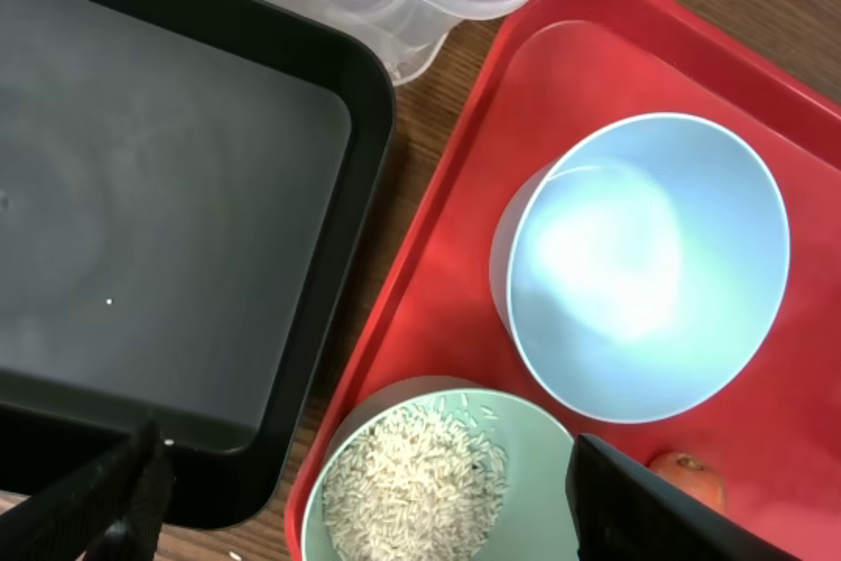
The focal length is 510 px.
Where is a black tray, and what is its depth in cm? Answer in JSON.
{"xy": [126, 145], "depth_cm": 20.2}
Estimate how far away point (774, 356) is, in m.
0.265
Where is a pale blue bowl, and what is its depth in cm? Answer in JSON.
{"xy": [639, 267], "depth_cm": 24.1}
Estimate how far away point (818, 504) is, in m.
0.287
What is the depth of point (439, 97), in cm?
21.8
